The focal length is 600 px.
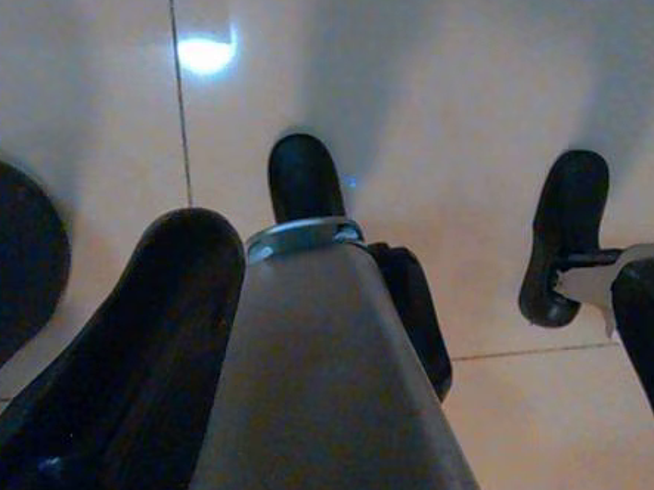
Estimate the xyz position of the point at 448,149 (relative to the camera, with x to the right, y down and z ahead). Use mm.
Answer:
(120, -94, 585)

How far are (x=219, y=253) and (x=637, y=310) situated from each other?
0.068 meters

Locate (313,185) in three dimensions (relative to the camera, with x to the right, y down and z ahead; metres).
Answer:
(-0.012, -0.056, 0.565)

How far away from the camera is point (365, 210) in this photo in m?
0.601

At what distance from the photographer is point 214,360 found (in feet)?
0.303

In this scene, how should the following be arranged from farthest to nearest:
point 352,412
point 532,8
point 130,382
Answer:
point 532,8, point 352,412, point 130,382

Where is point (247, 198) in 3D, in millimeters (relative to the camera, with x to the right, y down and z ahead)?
(-77, -46, 598)

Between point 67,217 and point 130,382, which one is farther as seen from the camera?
point 67,217

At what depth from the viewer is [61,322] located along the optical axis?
62.0 cm

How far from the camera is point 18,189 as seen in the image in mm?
567

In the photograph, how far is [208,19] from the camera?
554 mm

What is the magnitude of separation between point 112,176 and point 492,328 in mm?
411

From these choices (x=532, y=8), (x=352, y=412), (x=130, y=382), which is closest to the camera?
(x=130, y=382)

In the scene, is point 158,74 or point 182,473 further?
point 158,74

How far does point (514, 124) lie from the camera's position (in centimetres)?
57.9

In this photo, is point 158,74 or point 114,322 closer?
point 114,322

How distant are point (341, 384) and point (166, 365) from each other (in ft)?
0.233

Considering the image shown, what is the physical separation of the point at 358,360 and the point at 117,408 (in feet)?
0.292

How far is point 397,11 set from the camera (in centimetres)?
54.8

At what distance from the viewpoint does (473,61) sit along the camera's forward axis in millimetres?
559

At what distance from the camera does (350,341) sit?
15.8 cm

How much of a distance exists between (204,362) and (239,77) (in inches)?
20.26

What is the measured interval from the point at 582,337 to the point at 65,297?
0.534 m
